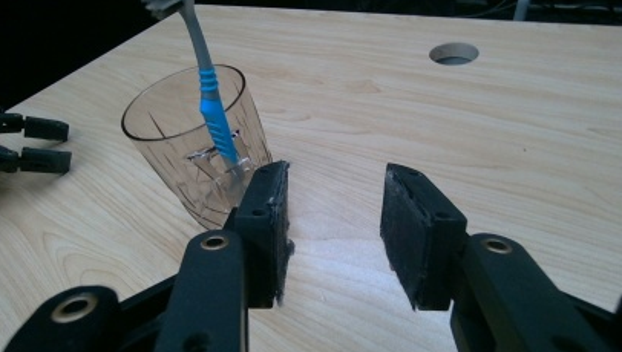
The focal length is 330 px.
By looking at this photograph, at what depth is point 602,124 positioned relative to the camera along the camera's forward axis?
0.836ft

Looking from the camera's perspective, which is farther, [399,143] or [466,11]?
[466,11]

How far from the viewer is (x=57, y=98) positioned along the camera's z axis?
0.480m

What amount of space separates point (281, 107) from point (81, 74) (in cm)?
38.8

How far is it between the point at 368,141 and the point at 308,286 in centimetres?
13.8

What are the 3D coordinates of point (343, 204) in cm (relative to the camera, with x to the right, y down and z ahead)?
(2.4, 2.1, 24.9)

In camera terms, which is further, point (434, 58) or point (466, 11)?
point (466, 11)

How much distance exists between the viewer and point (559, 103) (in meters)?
0.280

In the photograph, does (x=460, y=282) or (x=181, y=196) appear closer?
(x=460, y=282)

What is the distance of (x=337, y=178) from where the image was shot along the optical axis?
26.8 centimetres

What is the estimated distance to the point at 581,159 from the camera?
236mm

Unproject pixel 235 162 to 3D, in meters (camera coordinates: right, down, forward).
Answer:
(-0.041, -0.007, 0.182)

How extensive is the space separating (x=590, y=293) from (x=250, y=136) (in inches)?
8.08

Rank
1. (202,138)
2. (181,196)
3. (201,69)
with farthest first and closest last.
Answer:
(181,196)
(202,138)
(201,69)

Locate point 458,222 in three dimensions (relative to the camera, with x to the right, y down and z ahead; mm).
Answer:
(32, 10, 73)

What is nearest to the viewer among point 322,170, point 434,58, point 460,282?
point 460,282

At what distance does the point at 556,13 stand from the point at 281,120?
6.283ft

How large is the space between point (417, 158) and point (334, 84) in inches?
5.55

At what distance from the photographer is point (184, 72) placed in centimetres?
22.5

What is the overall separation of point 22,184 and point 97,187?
102mm

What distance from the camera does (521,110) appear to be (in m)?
0.282

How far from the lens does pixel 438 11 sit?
1536 millimetres

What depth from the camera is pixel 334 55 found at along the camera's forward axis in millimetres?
407
